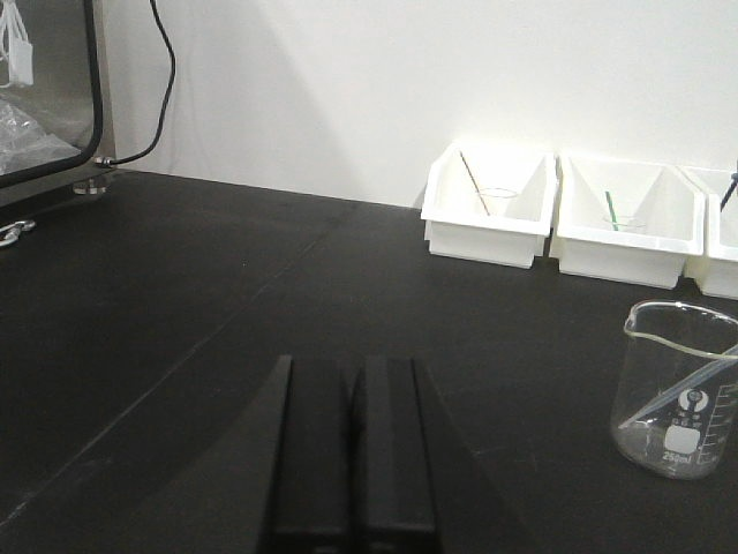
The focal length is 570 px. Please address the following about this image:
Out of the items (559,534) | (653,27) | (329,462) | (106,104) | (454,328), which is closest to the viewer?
(329,462)

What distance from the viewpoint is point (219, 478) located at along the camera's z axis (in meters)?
0.076

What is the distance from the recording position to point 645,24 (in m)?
0.774

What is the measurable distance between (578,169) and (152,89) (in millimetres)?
711

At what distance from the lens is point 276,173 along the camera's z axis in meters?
0.979

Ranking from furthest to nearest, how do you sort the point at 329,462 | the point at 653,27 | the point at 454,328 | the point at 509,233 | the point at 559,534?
the point at 653,27
the point at 509,233
the point at 454,328
the point at 559,534
the point at 329,462

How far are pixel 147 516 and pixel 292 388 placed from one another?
0.037 metres

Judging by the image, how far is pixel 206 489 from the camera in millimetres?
73

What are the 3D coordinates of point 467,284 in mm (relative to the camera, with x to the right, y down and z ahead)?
(125, 36, 654)

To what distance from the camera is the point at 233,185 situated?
39.13 inches

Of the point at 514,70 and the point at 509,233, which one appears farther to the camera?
the point at 514,70

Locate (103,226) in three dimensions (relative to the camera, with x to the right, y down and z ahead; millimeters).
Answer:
(-343, -35, 764)

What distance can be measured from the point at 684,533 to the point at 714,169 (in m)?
0.639

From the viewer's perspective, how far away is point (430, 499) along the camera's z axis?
7.4 cm

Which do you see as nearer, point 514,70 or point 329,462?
point 329,462

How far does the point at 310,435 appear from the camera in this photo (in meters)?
0.090

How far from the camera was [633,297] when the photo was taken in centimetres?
64.9

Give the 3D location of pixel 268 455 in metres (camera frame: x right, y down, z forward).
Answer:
(-0.013, 0.029, 0.081)

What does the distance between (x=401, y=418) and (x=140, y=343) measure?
1.470ft

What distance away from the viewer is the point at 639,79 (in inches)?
31.40

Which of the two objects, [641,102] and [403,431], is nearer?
[403,431]

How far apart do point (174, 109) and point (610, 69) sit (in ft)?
2.283

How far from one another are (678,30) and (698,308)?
21.06 inches
